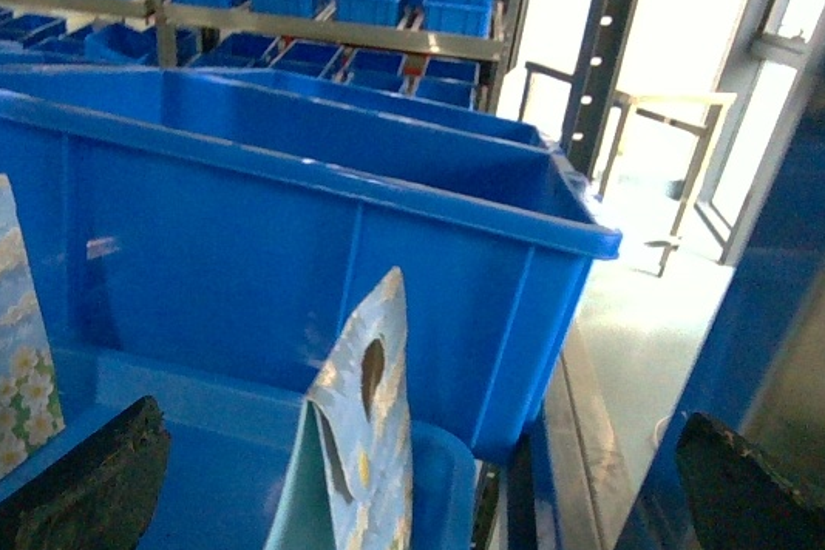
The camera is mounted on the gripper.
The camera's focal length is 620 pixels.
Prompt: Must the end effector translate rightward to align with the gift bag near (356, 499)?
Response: no

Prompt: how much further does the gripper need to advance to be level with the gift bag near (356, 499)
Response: 6.1 cm

